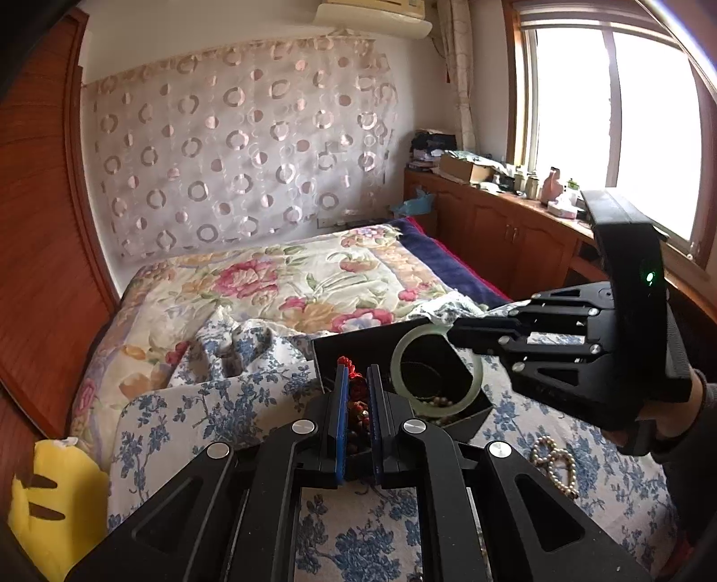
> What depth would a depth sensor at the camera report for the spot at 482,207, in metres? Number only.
1.48
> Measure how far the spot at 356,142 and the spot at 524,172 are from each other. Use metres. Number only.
1.23
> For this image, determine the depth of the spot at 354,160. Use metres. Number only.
1.88
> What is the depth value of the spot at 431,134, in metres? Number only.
1.77
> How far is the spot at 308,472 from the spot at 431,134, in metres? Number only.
2.25
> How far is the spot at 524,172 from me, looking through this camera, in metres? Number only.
1.43
